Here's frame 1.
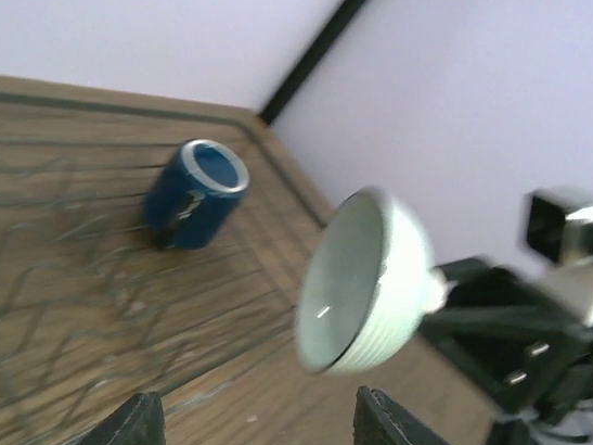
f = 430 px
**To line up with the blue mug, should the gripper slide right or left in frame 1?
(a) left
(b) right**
a

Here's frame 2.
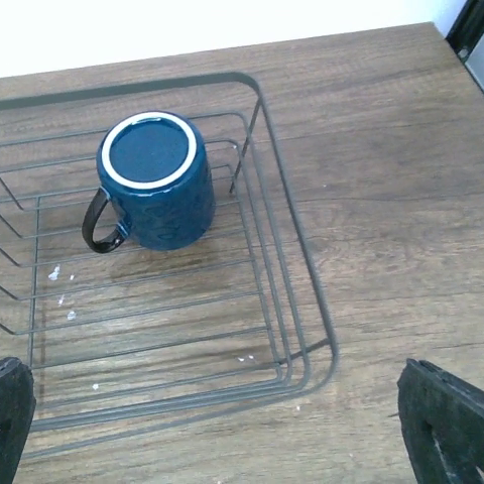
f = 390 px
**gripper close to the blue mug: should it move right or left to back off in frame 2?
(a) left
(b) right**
b

